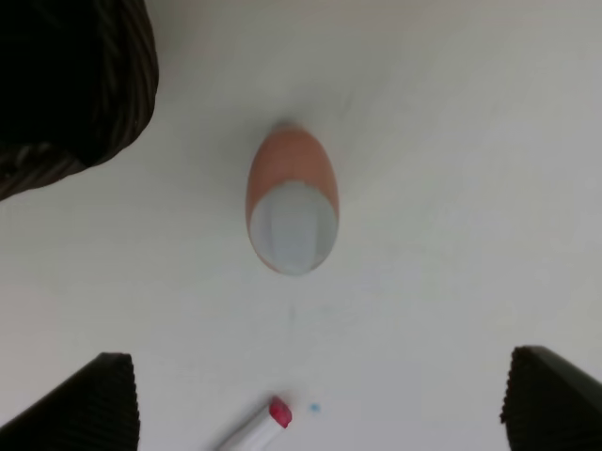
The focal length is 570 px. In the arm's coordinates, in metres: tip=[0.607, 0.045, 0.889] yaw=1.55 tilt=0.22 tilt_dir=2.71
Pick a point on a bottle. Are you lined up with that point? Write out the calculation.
Bottle: pixel (293, 199)
Going straight down, the gripper lands at: (282, 226)
Offset right in the picture ~ -0.002 m
Offset up in the picture ~ 0.029 m
Picture right, in the arm's axes = (cos(yaw), sin(yaw)) = (cos(1.55), sin(1.55)) = (0.021, 1.000)
Picture up, in the arm's axes = (-sin(yaw), cos(yaw)) = (-1.000, 0.021)
Move = offset right * picture right + offset up * picture up = -0.002 * (0.021, 1.000) + 0.029 * (-1.000, 0.021) = (-0.029, -0.001) m
New position = tip + move = (0.607, 0.045) + (-0.029, -0.001) = (0.578, 0.044) m
Length of the move = sqrt((-0.029)**2 + (-0.001)**2) = 0.029 m
Lined up (within 0.02 m)? 0.029 >= 0.02, so no
